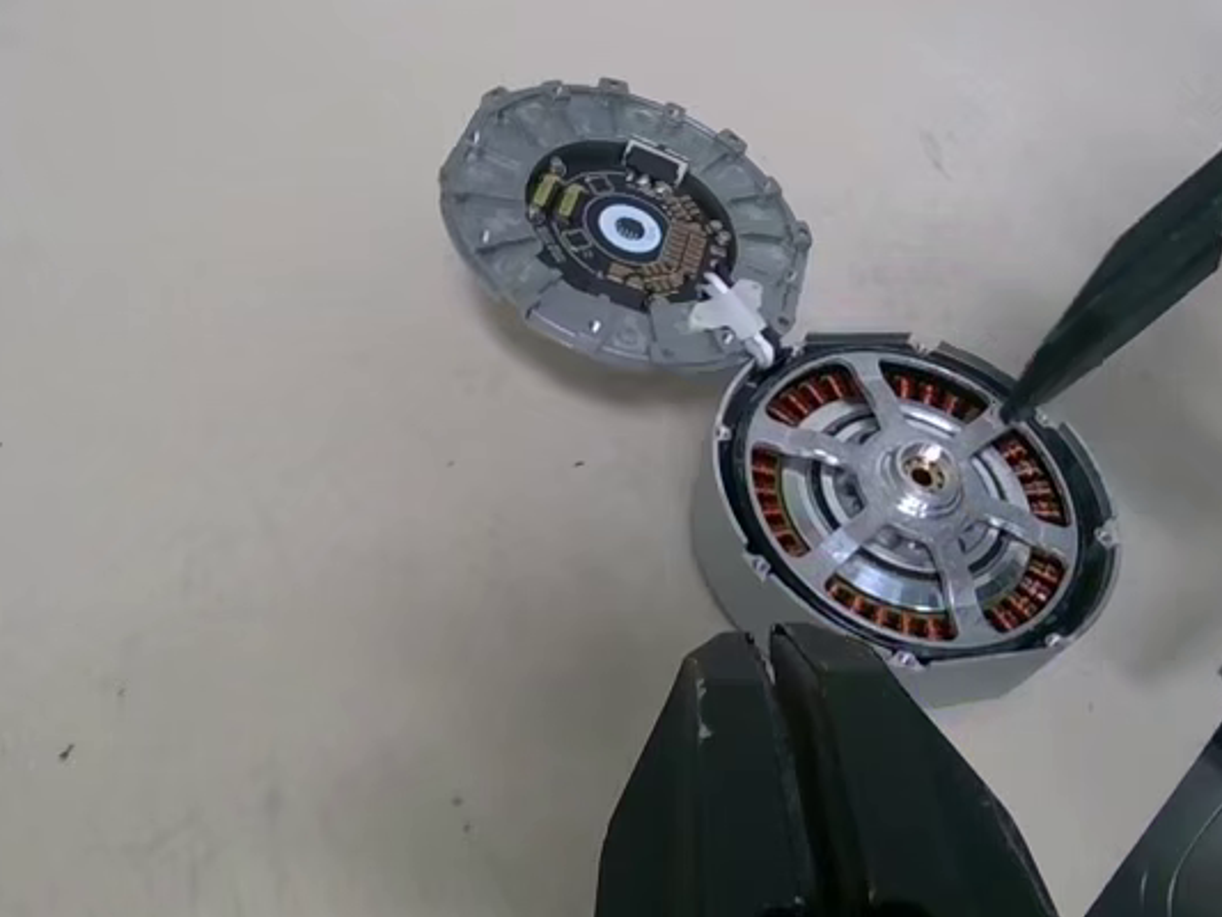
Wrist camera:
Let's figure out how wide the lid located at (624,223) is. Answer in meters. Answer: 0.090 meters
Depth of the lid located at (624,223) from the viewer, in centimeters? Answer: 22.5 centimeters
